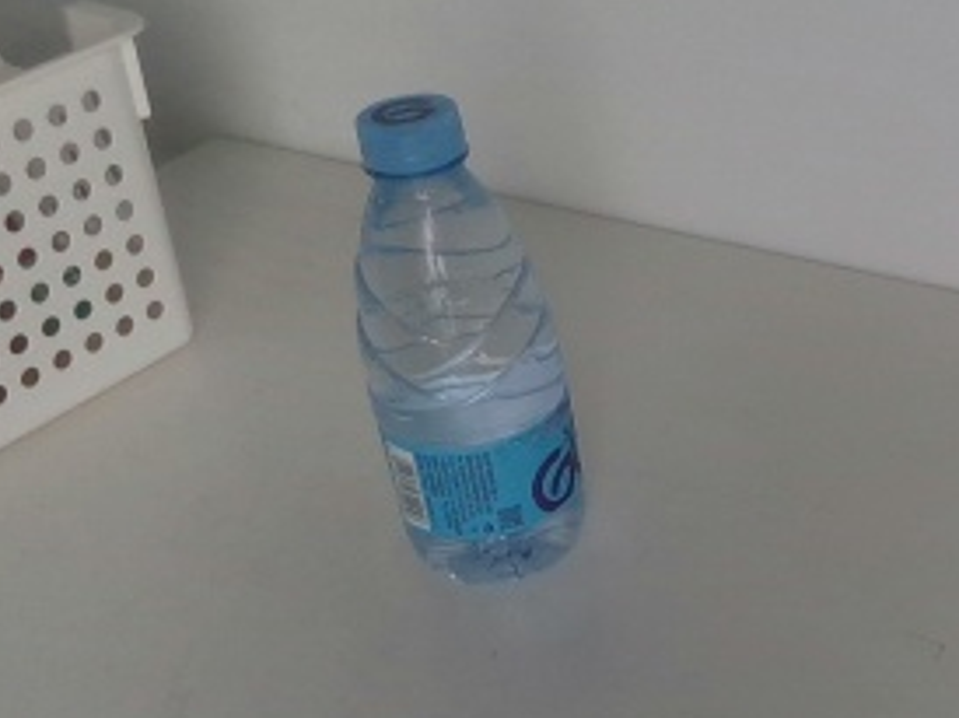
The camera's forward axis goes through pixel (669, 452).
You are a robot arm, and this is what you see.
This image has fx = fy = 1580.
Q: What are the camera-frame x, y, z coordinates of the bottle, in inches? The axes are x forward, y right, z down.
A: (19.5, -2.6, -1.7)
